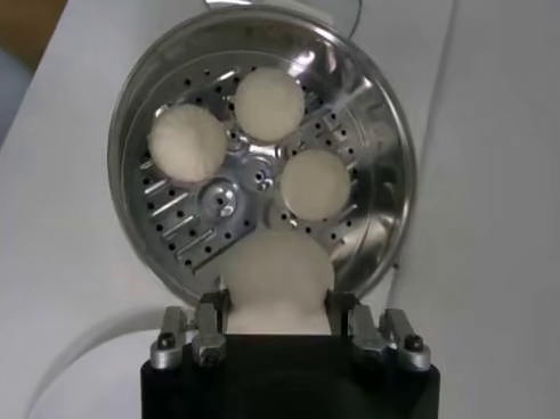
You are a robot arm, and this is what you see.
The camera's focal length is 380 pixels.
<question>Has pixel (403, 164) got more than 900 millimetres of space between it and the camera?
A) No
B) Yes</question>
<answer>A</answer>
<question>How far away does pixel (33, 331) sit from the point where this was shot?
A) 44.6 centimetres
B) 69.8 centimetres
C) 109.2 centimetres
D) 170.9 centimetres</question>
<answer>A</answer>
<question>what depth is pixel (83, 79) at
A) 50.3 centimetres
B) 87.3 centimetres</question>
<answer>A</answer>
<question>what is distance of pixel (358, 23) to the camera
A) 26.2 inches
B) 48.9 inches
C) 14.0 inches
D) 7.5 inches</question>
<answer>A</answer>
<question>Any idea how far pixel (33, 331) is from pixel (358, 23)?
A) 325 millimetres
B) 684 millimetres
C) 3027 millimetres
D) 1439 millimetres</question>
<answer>B</answer>
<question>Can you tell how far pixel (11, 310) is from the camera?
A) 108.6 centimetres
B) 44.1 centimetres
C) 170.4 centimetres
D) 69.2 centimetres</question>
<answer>B</answer>
